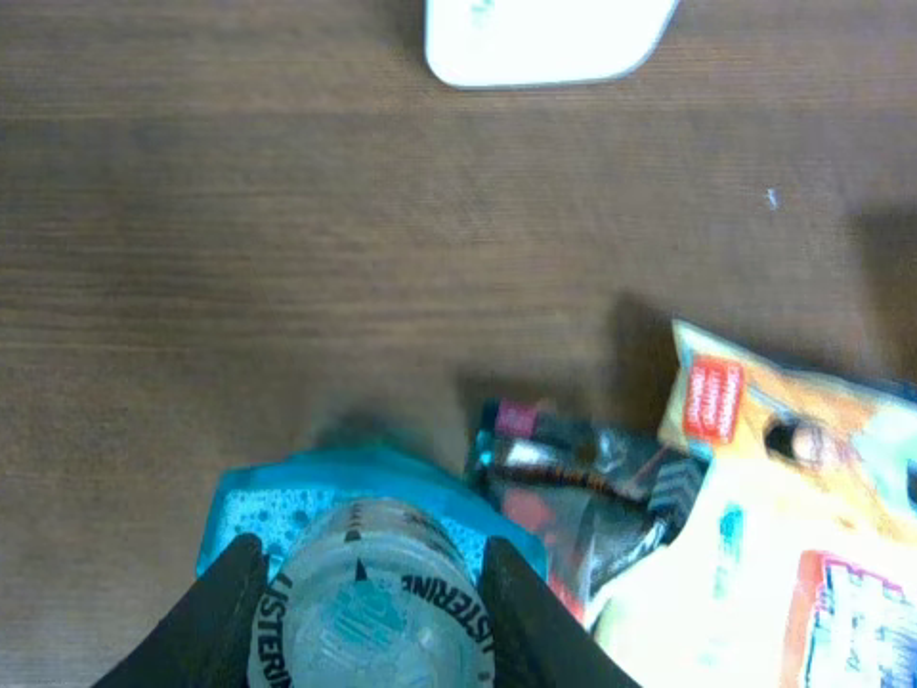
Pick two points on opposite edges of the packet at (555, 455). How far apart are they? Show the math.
True size ≈ 7.4 cm
Opposite edges: (502, 401), (649, 552)
Size in pixels = √((649 − 502)² + (552 − 401)²) = 211 px
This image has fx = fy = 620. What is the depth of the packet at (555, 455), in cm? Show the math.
Distance = focal length × true size / size in pixels = 620 × 7.4 / 211 = 21.7 cm
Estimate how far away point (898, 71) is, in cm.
26.0
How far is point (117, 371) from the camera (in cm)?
26.1
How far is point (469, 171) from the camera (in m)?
0.264
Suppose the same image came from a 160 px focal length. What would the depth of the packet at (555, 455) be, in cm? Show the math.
Distance = focal length × true size / size in pixels = 160 × 7.4 / 211 = 5.6 cm
